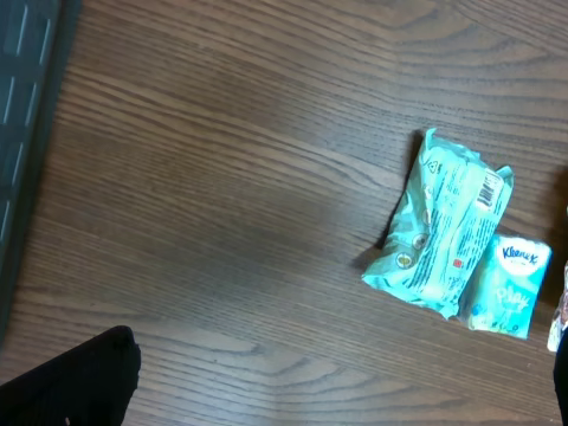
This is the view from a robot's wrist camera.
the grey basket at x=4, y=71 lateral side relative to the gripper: left
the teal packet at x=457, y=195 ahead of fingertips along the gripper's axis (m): 0.180
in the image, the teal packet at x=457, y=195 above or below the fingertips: above
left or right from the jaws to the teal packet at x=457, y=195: right
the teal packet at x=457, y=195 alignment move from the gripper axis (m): 0.092 right; 0.036 down
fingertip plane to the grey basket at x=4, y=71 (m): 0.131
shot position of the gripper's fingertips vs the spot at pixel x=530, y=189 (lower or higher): lower
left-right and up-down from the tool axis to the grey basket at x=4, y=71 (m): 0.162 left; 0.053 up
